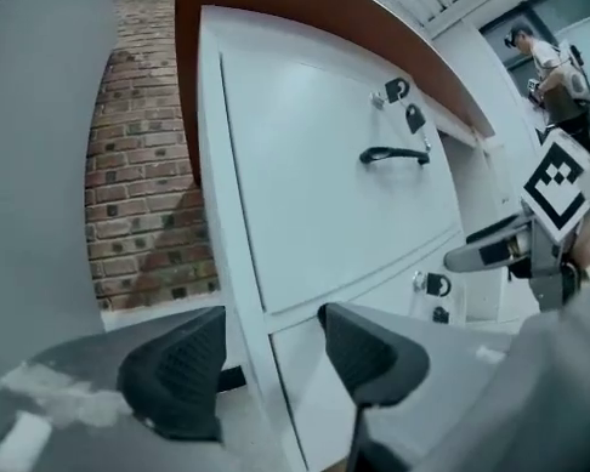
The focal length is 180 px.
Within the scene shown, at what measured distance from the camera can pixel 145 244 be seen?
46.4 centimetres

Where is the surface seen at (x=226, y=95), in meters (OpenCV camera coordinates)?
(-0.040, -0.084, 0.085)

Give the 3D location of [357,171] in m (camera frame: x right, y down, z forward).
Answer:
(0.047, -0.046, 0.127)

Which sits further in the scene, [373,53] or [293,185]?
[373,53]

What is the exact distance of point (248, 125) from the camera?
3.58 inches

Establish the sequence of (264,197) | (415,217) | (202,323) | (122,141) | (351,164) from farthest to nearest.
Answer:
(122,141) → (415,217) → (351,164) → (264,197) → (202,323)

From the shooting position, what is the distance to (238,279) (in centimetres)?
8.7

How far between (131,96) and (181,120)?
0.25 metres

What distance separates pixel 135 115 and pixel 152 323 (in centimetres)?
78.1

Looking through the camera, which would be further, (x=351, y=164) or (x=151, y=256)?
(x=151, y=256)

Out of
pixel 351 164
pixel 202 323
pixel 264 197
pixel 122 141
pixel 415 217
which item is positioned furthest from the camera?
pixel 122 141

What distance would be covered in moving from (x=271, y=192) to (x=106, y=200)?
66.1 cm

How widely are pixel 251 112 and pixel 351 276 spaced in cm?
12.1

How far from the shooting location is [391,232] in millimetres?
141

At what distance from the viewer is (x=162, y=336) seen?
0.181 feet

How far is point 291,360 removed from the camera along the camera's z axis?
0.327ft

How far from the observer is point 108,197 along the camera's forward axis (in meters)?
0.40

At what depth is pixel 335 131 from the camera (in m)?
0.12

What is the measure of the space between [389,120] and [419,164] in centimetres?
5.9

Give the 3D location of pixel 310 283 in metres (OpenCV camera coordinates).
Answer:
(0.009, 0.027, 0.105)

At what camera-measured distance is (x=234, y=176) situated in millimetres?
87

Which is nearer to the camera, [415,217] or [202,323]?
[202,323]

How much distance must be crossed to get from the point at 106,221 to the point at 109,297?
0.25 metres
